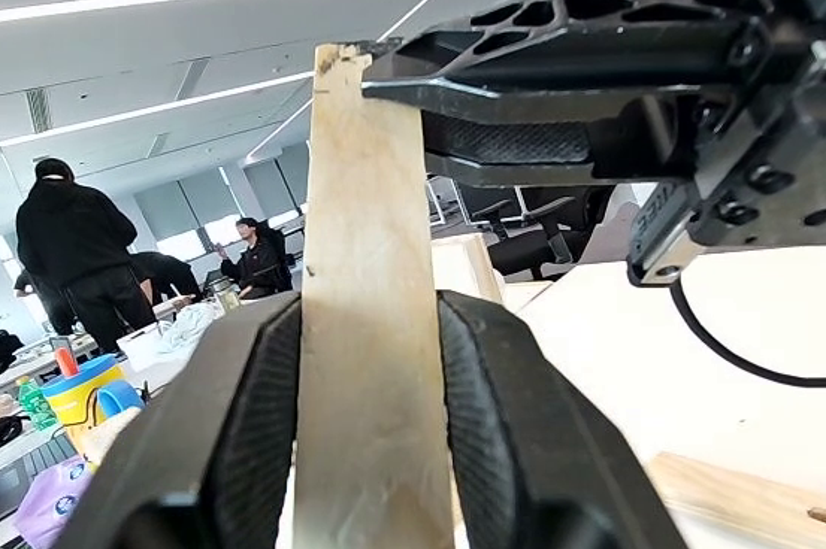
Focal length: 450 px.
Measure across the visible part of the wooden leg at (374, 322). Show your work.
True size ≈ 2.7 cm
Edges: (303, 322), (436, 322)
Size in the image = 436 - 303 = 133 px
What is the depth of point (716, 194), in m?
0.112
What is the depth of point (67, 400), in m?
0.539
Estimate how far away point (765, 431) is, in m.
0.329
